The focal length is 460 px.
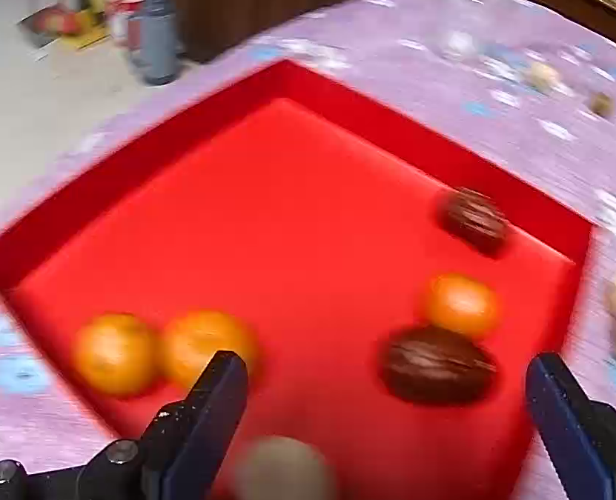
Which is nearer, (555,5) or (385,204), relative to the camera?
(385,204)

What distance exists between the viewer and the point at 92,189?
8.38 inches

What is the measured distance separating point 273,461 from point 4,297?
6.02 inches

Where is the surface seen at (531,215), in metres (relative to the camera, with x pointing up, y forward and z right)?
(0.021, 0.248, 0.133)

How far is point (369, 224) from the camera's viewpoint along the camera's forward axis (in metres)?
0.249

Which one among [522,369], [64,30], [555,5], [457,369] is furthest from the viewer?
[64,30]

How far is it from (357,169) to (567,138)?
211 mm

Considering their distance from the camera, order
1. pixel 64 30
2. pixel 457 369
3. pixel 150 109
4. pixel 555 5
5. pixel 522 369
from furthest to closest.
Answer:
pixel 64 30
pixel 555 5
pixel 150 109
pixel 522 369
pixel 457 369

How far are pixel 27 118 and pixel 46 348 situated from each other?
5.398 ft

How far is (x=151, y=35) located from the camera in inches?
56.79

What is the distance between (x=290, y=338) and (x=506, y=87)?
0.327 metres

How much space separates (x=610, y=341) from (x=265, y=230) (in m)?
0.205

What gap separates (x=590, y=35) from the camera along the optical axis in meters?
0.536

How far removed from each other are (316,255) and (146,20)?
1.532 metres

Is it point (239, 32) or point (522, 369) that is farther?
point (239, 32)

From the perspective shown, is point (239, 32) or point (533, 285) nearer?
point (533, 285)

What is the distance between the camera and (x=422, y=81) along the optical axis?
0.361m

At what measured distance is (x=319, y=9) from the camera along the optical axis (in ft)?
4.735

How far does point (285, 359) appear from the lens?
7.64 inches

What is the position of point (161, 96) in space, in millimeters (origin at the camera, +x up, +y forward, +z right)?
(107, 302, -108)

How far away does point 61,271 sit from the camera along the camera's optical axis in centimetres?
20.4

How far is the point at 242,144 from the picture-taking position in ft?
0.908

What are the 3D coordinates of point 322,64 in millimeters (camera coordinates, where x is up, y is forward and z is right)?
(150, 350, 8)
